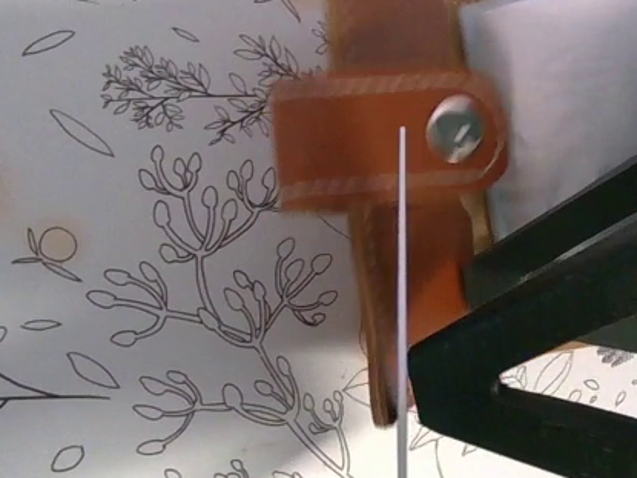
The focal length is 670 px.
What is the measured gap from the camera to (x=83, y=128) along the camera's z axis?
142 mm

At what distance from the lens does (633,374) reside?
0.205 m

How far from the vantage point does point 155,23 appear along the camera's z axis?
151 millimetres

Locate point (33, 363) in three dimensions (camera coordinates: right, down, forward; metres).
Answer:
(-0.054, 0.024, 0.132)

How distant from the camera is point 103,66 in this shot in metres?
0.145

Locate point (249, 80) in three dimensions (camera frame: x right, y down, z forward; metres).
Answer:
(-0.015, -0.036, 0.159)

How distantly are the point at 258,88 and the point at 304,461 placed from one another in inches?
3.44

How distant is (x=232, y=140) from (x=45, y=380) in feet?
0.210

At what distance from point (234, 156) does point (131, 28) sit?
33 mm

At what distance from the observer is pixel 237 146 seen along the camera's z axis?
15.6 centimetres

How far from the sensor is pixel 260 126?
15.9 cm

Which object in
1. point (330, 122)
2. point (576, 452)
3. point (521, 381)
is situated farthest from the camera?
point (521, 381)

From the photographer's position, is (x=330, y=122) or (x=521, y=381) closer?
(x=330, y=122)

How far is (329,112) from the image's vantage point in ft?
0.393

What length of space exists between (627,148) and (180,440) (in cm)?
12.0

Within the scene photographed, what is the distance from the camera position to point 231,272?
0.151m

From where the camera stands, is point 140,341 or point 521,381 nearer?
point 140,341

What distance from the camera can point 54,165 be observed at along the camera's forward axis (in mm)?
138

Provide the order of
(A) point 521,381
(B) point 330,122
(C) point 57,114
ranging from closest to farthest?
(B) point 330,122 < (C) point 57,114 < (A) point 521,381

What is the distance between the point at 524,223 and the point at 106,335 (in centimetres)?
9.5

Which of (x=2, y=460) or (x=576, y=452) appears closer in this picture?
(x=576, y=452)

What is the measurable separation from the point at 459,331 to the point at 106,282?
74 mm

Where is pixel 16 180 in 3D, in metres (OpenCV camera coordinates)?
(-0.057, -0.011, 0.135)
